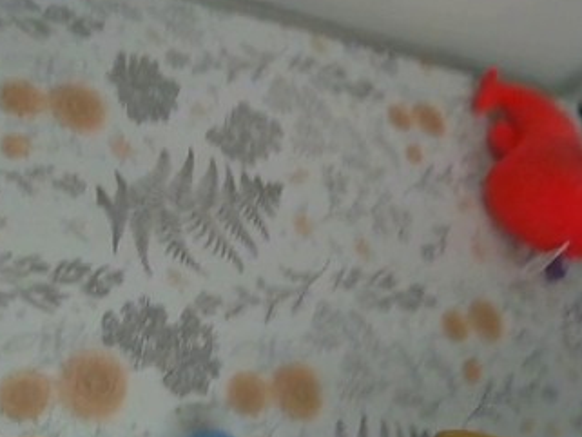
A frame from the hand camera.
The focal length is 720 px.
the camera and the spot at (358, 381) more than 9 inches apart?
yep
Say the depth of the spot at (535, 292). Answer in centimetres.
69.2 centimetres
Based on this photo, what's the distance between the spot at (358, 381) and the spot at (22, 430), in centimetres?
24.6 centimetres
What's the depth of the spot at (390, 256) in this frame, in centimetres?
60.4 centimetres
